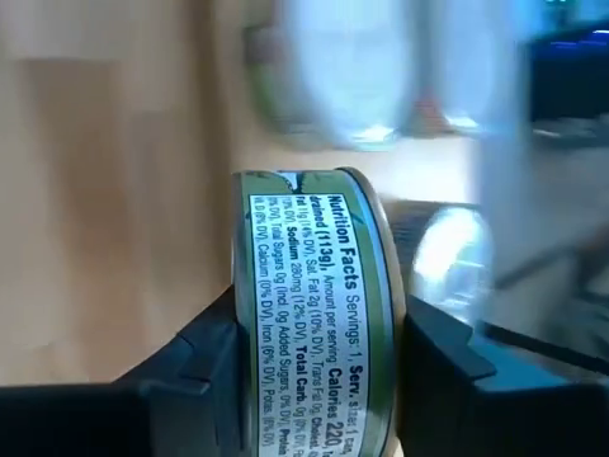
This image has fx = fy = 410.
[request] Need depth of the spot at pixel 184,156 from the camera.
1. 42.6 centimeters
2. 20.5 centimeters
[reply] 2.
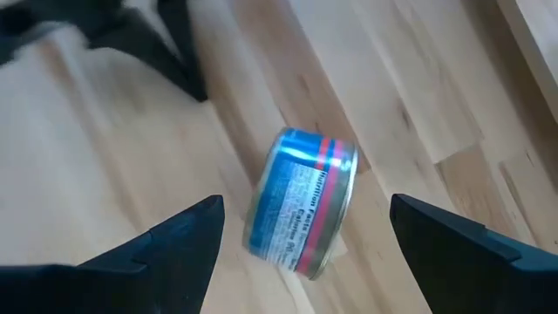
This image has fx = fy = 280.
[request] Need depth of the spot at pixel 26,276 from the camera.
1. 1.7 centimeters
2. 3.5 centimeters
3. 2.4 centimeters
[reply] 2.
